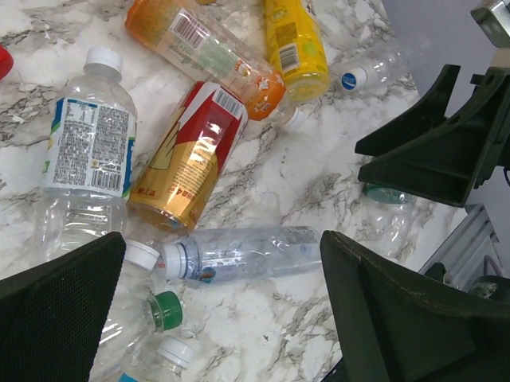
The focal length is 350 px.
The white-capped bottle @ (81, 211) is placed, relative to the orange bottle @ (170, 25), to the left in this shot.
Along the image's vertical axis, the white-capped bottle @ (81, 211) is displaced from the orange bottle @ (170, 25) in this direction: down.
